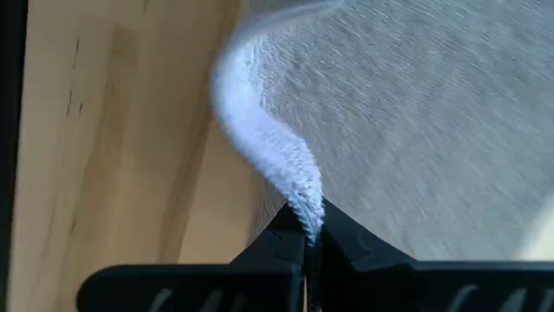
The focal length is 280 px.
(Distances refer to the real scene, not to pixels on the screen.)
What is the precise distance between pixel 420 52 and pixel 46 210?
229mm

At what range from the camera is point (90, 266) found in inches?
6.95

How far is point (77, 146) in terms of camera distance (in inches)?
6.03

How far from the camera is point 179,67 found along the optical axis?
14.7 centimetres

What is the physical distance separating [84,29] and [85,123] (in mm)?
47

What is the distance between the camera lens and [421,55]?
5.93 inches

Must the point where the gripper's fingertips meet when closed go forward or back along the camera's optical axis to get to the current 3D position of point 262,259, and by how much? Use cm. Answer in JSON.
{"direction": "back", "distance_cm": 5.0}

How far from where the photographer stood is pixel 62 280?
177 millimetres

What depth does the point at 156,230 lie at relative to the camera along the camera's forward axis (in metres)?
0.17

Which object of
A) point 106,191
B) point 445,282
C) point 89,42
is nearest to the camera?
point 445,282

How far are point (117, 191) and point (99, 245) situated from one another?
0.04 metres

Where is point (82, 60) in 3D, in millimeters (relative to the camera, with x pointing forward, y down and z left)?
(141, -50, 102)

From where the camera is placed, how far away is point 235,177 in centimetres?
16.9

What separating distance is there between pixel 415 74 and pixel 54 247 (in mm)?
235

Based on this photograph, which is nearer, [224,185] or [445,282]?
[445,282]

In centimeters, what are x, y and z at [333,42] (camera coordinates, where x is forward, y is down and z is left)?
(14.5, -6.0, -2.6)

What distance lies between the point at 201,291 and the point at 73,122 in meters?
0.16

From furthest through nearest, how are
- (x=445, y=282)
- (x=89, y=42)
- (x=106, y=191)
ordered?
(x=106, y=191) > (x=89, y=42) > (x=445, y=282)

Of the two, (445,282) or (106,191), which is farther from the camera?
(106,191)

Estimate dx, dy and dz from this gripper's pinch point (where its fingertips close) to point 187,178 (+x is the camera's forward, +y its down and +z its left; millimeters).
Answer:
(57, -7, 67)

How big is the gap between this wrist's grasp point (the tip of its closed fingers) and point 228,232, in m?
0.09

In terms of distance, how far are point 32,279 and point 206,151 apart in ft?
0.46

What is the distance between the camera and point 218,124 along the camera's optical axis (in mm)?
158

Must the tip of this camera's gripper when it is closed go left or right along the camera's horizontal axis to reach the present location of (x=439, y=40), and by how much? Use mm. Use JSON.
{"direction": "right", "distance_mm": 73}

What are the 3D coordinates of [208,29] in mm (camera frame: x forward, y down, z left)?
(143, -66, 38)

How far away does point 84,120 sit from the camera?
0.15m
